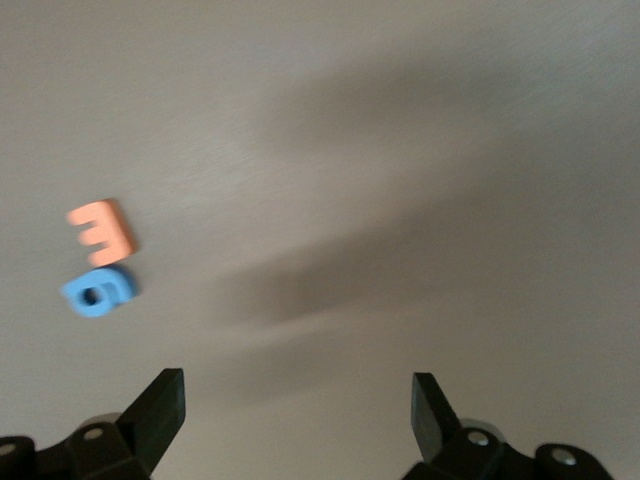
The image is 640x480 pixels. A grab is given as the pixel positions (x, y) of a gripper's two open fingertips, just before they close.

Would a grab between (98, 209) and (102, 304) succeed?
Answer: No

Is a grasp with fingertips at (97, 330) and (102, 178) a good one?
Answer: Yes

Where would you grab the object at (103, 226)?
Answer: [[100, 326], [105, 184]]

